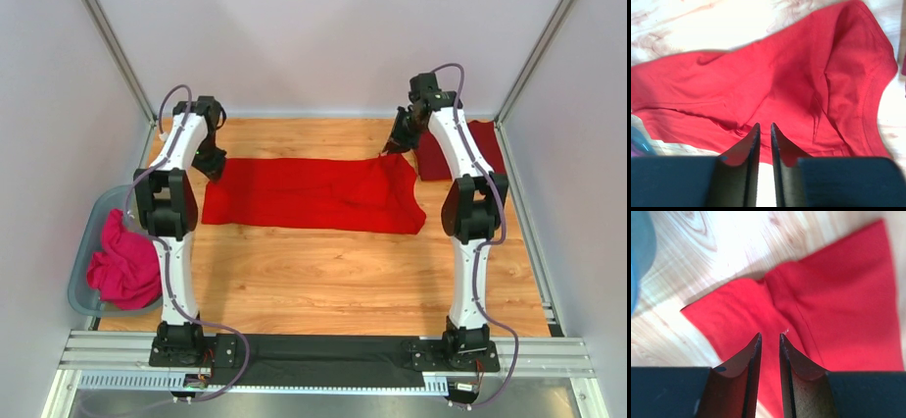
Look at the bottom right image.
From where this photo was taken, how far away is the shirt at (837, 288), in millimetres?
roughly 177 mm
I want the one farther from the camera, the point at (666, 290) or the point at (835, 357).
the point at (835, 357)
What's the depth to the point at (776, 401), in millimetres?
roughly 311 mm
